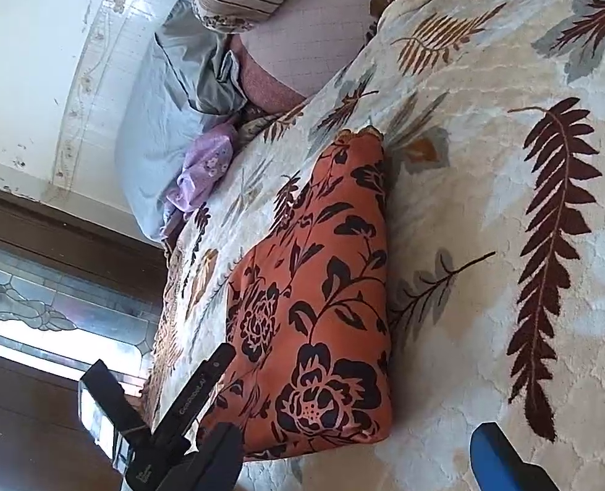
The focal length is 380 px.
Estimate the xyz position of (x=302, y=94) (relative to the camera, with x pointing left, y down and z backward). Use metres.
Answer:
(0.007, -0.302, -0.718)

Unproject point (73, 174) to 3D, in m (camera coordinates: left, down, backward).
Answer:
(0.875, -0.312, -1.253)

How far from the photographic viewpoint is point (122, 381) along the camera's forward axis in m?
1.13

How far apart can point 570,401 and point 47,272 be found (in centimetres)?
144.9

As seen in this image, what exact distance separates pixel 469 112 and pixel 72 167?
54.13 inches

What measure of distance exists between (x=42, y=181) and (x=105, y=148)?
36.8 centimetres

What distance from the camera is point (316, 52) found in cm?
65.3

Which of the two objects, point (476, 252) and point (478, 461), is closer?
point (478, 461)

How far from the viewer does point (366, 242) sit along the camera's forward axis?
0.27m

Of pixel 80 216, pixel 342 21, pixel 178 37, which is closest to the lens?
pixel 342 21

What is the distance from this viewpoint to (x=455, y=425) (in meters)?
0.19

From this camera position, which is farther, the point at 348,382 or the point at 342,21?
the point at 342,21

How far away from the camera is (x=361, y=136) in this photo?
0.36 meters

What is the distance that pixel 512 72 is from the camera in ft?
0.93

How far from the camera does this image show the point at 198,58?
2.551 feet

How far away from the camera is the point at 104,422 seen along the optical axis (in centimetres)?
25.4

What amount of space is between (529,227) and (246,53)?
2.243ft

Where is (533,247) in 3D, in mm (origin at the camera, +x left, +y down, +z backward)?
(-138, -4, -201)

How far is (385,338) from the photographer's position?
0.763 feet

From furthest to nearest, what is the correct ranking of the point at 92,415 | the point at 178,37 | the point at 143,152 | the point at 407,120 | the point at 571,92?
1. the point at 143,152
2. the point at 178,37
3. the point at 407,120
4. the point at 92,415
5. the point at 571,92

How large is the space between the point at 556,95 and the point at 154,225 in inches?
39.68

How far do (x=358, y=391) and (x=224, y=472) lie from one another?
124 mm

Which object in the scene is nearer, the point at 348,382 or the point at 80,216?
the point at 348,382
